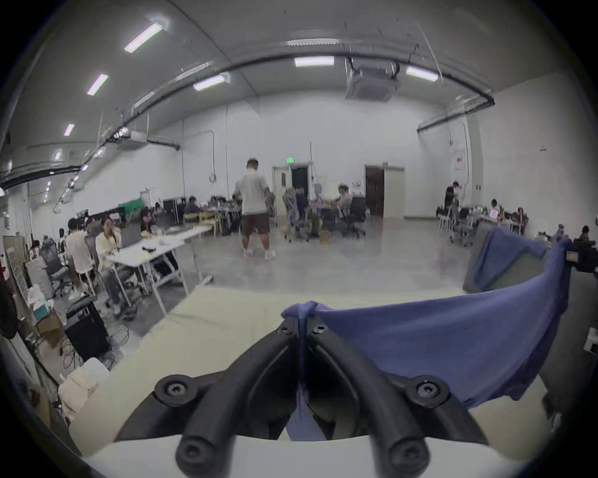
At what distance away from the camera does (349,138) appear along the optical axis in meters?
5.855

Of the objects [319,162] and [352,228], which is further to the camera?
[319,162]

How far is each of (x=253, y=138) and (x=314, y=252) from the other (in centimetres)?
563.9

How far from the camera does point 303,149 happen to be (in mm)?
6188

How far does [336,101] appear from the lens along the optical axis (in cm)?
547.8

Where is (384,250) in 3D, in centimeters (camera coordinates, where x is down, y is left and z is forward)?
(21.9, -167.6, 322.2)

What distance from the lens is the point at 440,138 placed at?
5.121 metres

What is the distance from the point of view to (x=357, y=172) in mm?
6197

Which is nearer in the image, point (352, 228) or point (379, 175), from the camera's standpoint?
point (352, 228)

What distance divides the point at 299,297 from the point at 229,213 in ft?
14.645

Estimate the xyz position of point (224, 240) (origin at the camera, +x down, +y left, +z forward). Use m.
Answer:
(0.022, 1.901, 4.279)

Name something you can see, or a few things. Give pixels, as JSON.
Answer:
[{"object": "cloth", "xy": [437, 339]}]

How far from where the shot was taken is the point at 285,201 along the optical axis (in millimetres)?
3843

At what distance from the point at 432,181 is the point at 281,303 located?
7.877 meters

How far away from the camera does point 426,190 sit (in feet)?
19.469

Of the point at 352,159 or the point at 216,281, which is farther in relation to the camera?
the point at 352,159

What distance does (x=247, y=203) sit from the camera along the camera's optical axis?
2.701 m

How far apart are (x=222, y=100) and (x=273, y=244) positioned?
6.733 meters
